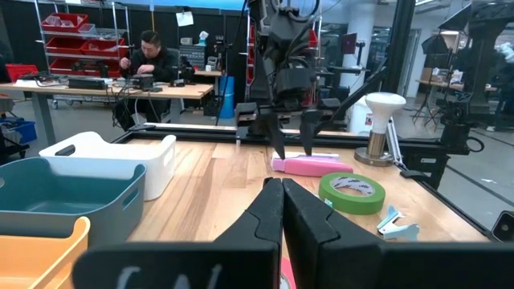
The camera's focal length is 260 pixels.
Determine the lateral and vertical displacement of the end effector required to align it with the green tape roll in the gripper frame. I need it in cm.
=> Translate 16.9 cm right and 18.9 cm down.
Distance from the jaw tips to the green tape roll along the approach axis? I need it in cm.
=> 28.6 cm ahead.
